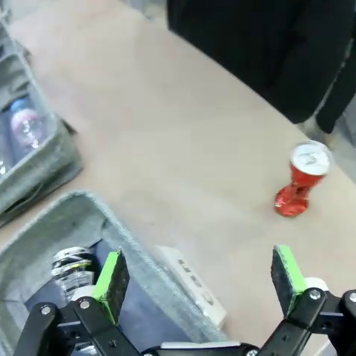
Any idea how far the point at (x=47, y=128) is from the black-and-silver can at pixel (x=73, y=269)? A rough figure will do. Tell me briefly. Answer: That's roughly 0.26 metres.
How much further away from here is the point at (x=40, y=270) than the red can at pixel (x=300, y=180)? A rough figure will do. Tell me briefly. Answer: Close to 0.05 metres.
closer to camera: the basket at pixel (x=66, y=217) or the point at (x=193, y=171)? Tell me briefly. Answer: I'd say the basket at pixel (x=66, y=217).
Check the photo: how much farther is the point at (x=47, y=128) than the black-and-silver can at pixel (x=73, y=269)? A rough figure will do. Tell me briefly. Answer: About 0.13 metres further away.
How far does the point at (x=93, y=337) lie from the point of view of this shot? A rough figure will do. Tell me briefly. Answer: Close to 0.08 metres.
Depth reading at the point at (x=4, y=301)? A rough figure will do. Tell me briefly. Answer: Roughly 0.30 metres from the viewpoint.
